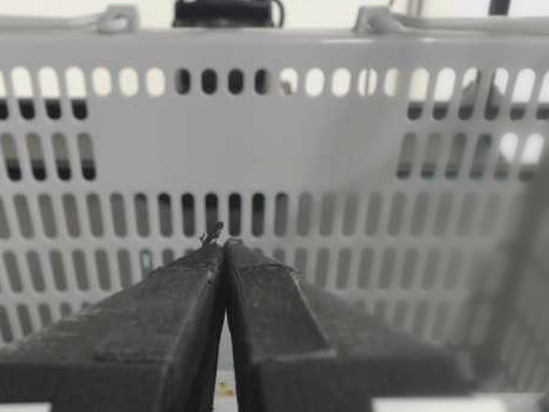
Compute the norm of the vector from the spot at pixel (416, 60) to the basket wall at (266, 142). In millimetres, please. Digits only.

106

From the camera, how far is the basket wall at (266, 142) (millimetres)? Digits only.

495

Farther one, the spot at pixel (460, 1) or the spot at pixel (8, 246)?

spot at pixel (460, 1)

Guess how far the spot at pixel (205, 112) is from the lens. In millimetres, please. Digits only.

479

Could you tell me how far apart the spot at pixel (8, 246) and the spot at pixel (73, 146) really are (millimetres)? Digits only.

92

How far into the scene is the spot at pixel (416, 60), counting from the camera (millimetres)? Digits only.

468

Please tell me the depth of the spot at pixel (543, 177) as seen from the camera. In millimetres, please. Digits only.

522

